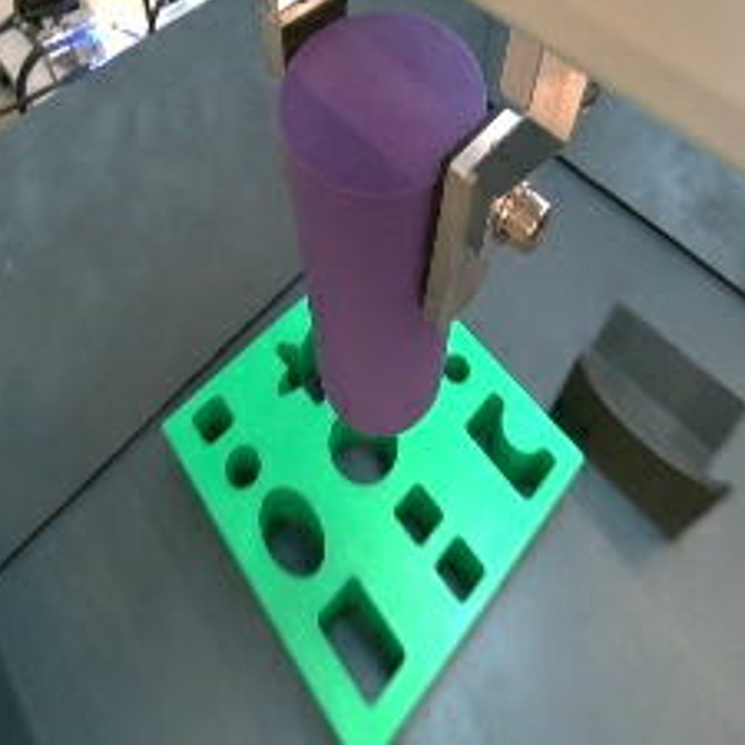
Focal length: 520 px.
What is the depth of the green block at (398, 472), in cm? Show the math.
True span ≈ 23.0 cm
Endpoints: (259, 596), (509, 374)
Span in pixels = √((509 − 259)² + (596 − 374)²) = 334 px
Distance = focal length × true span ÷ span in pixels = 520 × 23.0 ÷ 334 = 35.8 cm
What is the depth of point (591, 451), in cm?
43.0
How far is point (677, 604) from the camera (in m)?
0.39
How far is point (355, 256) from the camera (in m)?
0.12
